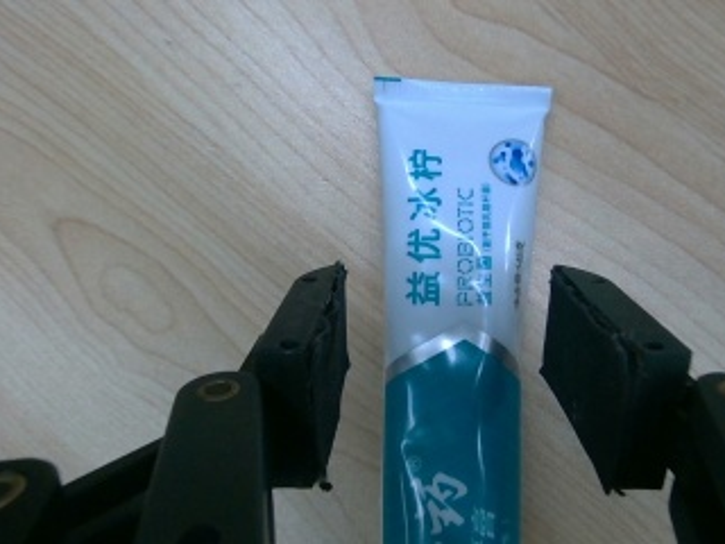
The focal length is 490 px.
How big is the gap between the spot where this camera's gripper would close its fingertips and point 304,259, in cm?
4.3

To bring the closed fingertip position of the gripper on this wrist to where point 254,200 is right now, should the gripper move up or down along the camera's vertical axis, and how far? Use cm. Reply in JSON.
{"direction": "up", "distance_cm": 2.6}

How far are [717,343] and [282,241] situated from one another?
12.0 centimetres

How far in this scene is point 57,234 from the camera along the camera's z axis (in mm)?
145

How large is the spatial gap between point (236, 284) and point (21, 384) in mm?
66

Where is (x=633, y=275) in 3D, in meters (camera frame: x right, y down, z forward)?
(0.073, 0.001, 0.126)

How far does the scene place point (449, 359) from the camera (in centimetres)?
11.2

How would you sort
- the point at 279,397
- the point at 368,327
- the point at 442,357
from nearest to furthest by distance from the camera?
1. the point at 279,397
2. the point at 442,357
3. the point at 368,327

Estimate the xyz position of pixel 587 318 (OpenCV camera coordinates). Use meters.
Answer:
(0.037, 0.008, 0.079)

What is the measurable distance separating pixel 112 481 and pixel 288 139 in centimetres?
9.8

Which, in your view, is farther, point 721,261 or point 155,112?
point 155,112

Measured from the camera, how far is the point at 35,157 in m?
0.147

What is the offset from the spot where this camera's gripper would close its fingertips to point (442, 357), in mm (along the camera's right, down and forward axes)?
(0, 13, 1)

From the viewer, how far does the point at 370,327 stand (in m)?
0.133

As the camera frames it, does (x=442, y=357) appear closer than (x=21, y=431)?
Yes

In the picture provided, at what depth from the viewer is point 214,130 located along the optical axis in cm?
14.1

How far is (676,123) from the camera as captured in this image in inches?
4.96

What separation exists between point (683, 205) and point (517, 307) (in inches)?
2.24

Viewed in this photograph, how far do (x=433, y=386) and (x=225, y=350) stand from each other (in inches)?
2.36

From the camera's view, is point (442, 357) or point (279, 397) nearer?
point (279, 397)

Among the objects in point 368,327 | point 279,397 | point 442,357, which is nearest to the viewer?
point 279,397

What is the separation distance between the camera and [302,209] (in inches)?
5.39

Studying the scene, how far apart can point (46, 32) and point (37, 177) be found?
0.138 feet

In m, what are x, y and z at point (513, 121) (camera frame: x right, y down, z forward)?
(0.038, -0.038, 0.121)

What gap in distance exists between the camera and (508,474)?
11.0 cm

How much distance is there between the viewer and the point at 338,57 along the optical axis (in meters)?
0.138

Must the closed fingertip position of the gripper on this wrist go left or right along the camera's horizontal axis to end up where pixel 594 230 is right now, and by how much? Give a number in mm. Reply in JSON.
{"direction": "right", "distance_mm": 44}
